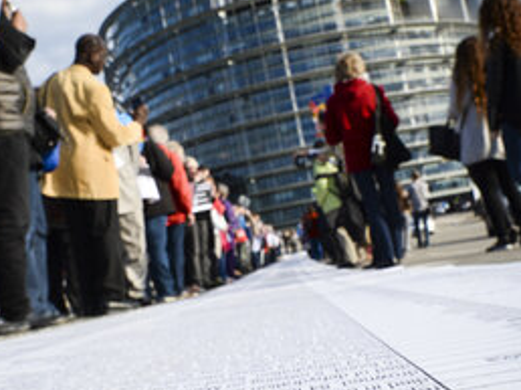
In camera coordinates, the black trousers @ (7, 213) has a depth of 9.6 feet.
